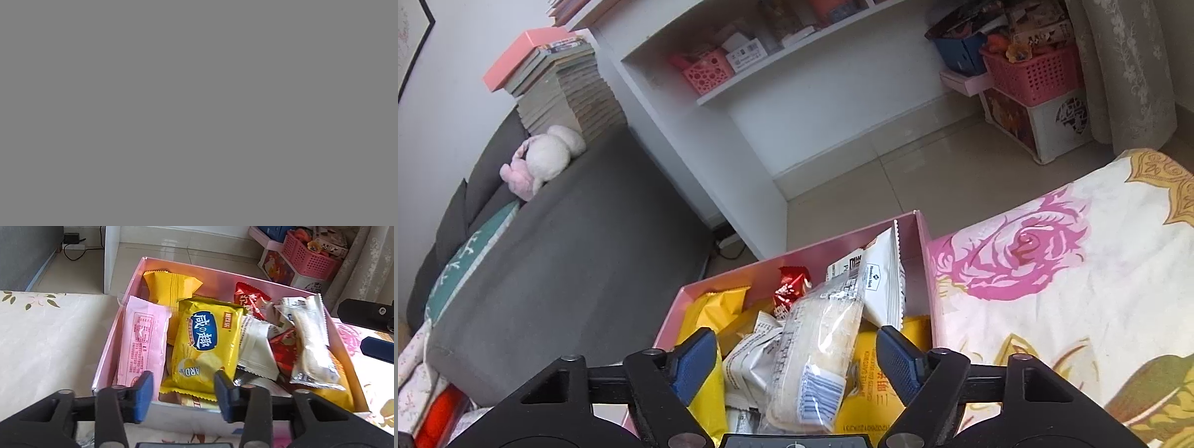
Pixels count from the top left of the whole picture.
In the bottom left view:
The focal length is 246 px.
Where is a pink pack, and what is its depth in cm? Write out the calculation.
Pixel: (141, 342)
Edge pixels: (121, 344), (165, 350)
Span in pixels = √((165 − 121)² + (350 − 344)²) = 44 px
Real span ≈ 3.7 cm
Distance = focal length × real span / span in pixels = 246 × 3.7 / 44 = 20.7 cm
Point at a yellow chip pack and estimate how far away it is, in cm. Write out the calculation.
Pixel: (205, 345)
Edge pixels: (194, 396), (215, 299)
Span in pixels = √((215 − 194)² + (396 − 299)²) = 99 px
Real span ≈ 8.4 cm
Distance = focal length × real span / span in pixels = 246 × 8.4 / 99 = 20.9 cm
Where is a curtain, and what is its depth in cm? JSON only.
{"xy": [383, 226], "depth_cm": 55.8}
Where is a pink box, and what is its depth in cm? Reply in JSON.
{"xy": [106, 359], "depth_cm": 17.9}
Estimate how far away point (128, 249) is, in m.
1.056
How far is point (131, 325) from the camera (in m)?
0.201
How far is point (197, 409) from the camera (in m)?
0.159
